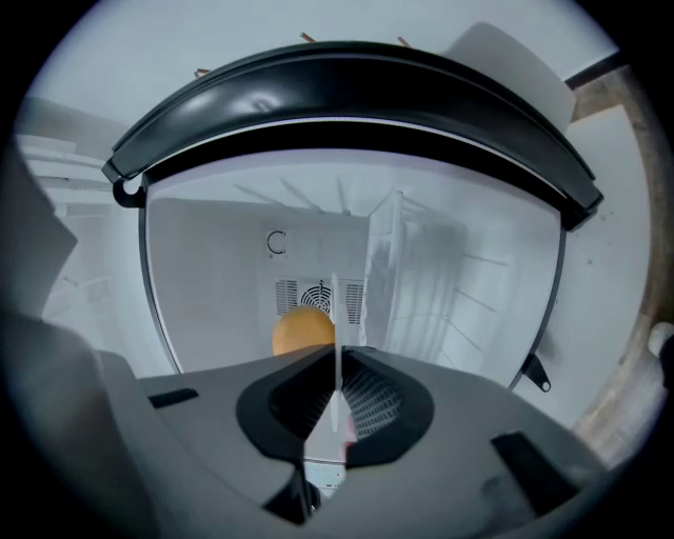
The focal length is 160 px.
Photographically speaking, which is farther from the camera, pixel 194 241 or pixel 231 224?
pixel 231 224

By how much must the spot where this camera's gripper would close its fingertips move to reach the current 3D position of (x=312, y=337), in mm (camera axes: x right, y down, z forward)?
(-13, 3, 12)

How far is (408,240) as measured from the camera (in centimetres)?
28.1

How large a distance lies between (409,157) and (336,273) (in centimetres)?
24.2

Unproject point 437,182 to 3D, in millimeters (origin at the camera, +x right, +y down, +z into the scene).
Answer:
(64, -54, 86)

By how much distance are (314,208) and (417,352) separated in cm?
36.9

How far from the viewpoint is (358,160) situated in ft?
0.26

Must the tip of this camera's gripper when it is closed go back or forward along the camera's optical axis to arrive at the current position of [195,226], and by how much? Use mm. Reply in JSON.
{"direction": "forward", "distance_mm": 40}

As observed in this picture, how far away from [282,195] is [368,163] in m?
0.09

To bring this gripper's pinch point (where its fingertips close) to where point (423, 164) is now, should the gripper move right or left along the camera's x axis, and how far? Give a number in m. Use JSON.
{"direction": "right", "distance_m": 0.057}

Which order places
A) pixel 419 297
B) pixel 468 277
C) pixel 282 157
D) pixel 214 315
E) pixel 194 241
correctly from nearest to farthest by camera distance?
pixel 282 157, pixel 194 241, pixel 214 315, pixel 468 277, pixel 419 297

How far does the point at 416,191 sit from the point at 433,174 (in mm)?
28

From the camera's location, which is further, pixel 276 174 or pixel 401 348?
pixel 401 348

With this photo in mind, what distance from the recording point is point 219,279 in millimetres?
204

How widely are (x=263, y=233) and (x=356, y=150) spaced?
0.878 feet

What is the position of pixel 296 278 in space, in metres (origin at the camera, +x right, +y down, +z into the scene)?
(-0.083, 0.024, 0.309)

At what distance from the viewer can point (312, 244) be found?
294 millimetres

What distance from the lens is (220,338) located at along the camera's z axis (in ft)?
0.67

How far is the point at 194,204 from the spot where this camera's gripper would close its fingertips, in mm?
191

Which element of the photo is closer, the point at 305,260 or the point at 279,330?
the point at 279,330

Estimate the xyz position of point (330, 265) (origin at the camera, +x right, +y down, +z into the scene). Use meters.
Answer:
(-0.015, -0.001, 0.300)

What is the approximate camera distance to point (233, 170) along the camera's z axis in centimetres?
8.3

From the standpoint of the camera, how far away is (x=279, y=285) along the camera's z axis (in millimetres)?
314

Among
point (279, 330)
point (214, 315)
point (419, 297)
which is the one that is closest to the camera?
point (279, 330)

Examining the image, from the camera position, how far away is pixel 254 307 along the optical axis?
306 millimetres

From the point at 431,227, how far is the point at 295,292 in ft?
0.97

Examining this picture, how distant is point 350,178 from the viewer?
97 millimetres
